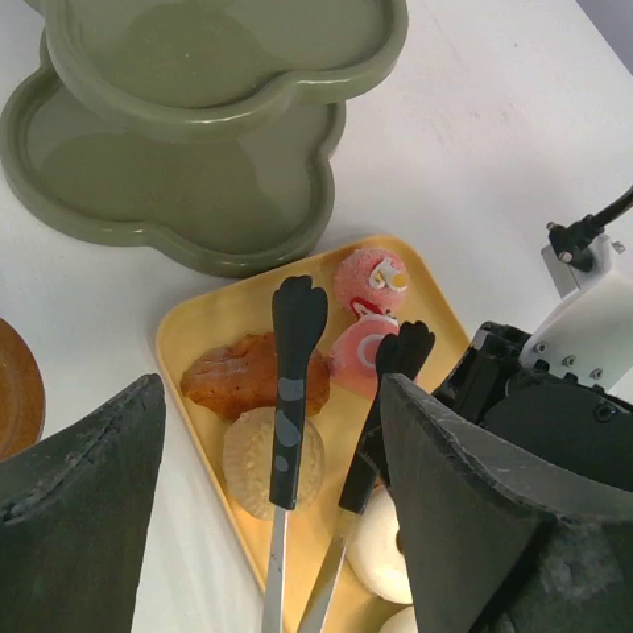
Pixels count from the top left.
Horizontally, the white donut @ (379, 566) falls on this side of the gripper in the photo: right
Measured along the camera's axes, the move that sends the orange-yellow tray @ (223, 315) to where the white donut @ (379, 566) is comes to 0.10 m right, 0.15 m down and 0.07 m back.
